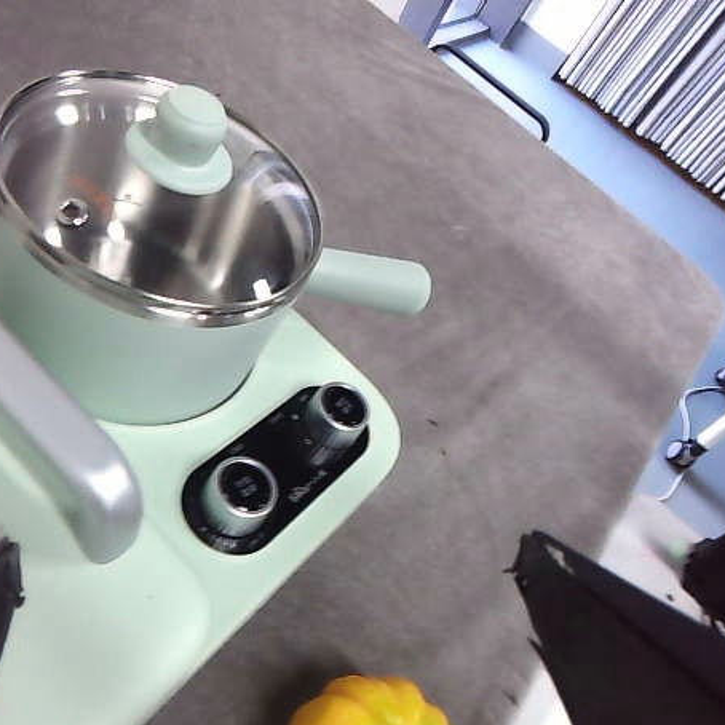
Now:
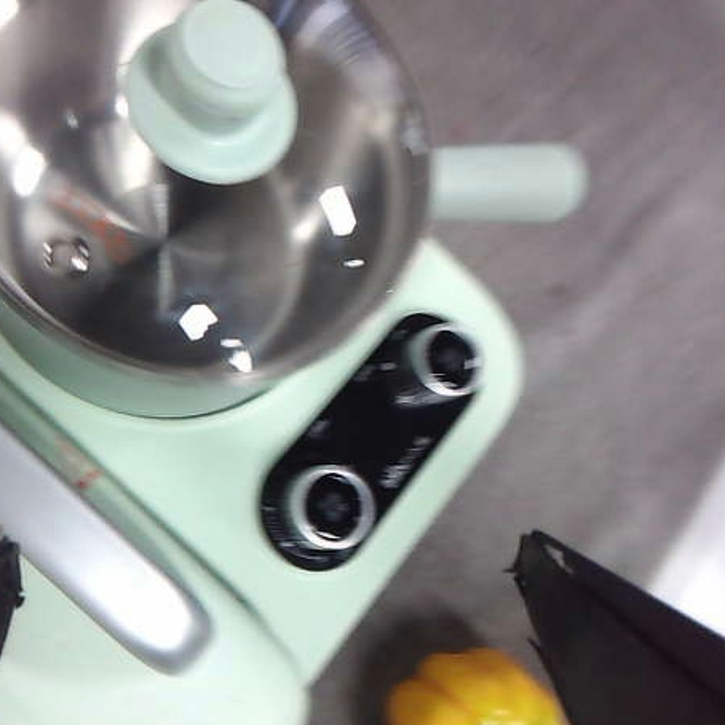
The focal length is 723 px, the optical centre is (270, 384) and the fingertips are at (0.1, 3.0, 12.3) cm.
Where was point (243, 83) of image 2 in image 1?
[204, 119]
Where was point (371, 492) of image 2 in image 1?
[277, 485]
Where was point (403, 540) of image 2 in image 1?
[305, 548]
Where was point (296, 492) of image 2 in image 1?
[214, 473]
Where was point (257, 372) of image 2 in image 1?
[192, 306]
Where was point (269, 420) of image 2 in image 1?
[194, 436]
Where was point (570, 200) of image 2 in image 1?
[425, 301]
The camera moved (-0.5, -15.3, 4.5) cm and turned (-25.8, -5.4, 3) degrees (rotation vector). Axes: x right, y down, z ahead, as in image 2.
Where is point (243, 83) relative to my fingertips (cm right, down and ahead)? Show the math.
In image 1: (204, 119)
Lens distortion: small
Without the rotation = (204, 119) rotated by (25.8, 5.4, -3) degrees = (234, -355)
Parallax in y = -355 - 83 = -438 px
Pixels from centre = -355 - 384 = -739 px
Depth = (focal length * move down - pixels from centre * move ahead) / parallax = (723 * (-15.3) - (-739) * 4.5) / (-438) = (-11061.9 - (-3325.5)) / (-438) = -7736.4 / (-438) = 17.7 cm
Right of the camera = (x - centre x) * depth / focal length = (243 - 270) * 17.7 / 723 = -0.7 cm
Down from the camera = (y - centre y) * depth / focal length = (83 - 384) * 17.7 / 723 = -7.4 cm
From the fingertips = (right, down, depth) - fingertips = (-0.7, -7.4, 17.7) - (0.1, 3.0, 12.3) = (-0.8, -10.4, 5.4) cm
Is that point where the fingertips would close? no
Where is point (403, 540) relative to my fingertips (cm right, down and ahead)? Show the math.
In image 1: (305, 548)
Lens distortion: small
Without the rotation = (305, 548) rotated by (25.8, 5.4, -3) degrees = (375, 213)
Parallax in y = 213 - 540 = -327 px
Pixels from centre = 213 - 384 = -171 px
Depth = (focal length * move down - pixels from centre * move ahead) / parallax = (723 * (-15.3) - (-171) * 4.5) / (-327) = (-11061.9 - (-769.5)) / (-327) = -10292.4 / (-327) = 31.5 cm
Right of the camera = (x - centre x) * depth / focal length = (403 - 270) * 31.5 / 723 = 5.8 cm
Down from the camera = (y - centre y) * depth / focal length = (540 - 384) * 31.5 / 723 = 6.8 cm
From the fingertips = (right, down, depth) - fingertips = (5.8, 6.8, 31.5) - (0.1, 3.0, 12.3) = (5.7, 3.8, 19.2) cm
Is that point where the fingertips would close? no
